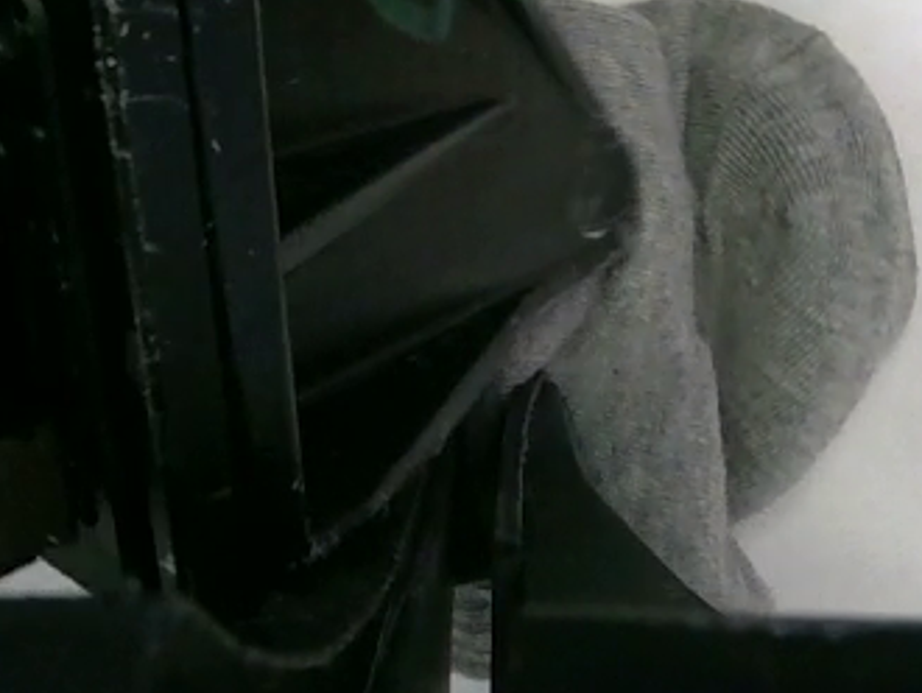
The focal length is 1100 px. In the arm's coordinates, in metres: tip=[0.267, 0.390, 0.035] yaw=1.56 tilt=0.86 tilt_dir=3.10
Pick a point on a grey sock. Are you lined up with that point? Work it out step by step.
Grey sock: at (708, 367)
Spot straight below the gripper: (491, 384)
Offset right in the image ≈ 0.029 m
Offset up in the image ≈ 0.006 m
Image right, in the arm's axes = (cos(yaw), sin(yaw)) = (cos(1.56), sin(1.56)) = (0.011, 1.000)
Image up, in the arm's axes = (-sin(yaw), cos(yaw)) = (-1.000, 0.011)
Move = offset right × image right + offset up × image up = 0.029 × (0.011, 1.000) + 0.006 × (-1.000, 0.011) = (-0.006, 0.029) m
New position = tip + move = (0.267, 0.390) + (-0.006, 0.029) = (0.261, 0.419) m
Distance to move = √((-0.006)² + 0.029²) = 0.030 m
Lined up (within 0.02 m)? 0.030 ≥ 0.02, so no
